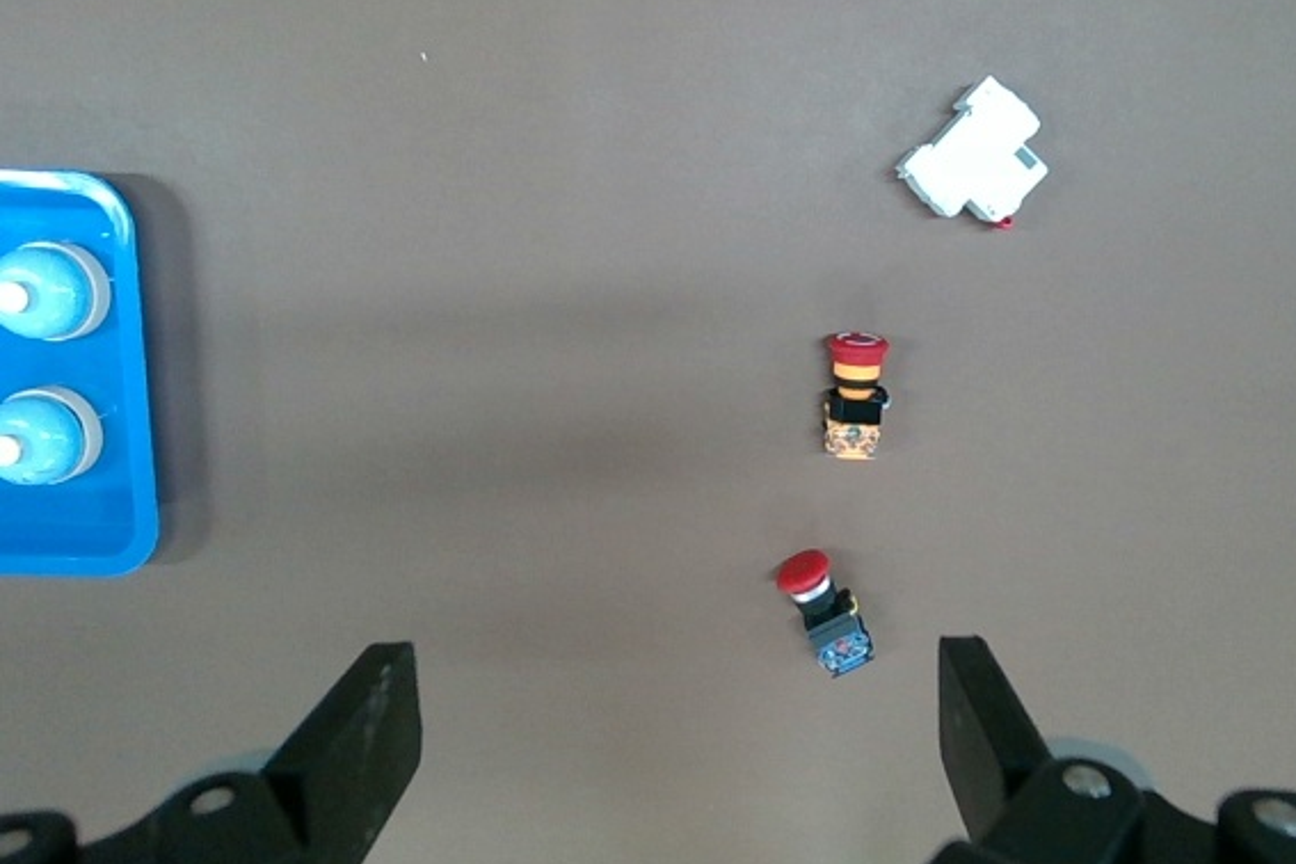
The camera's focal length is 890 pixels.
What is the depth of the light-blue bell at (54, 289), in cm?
55.6
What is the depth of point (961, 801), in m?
0.134
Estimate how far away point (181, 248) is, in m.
0.572
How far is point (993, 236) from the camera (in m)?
0.565
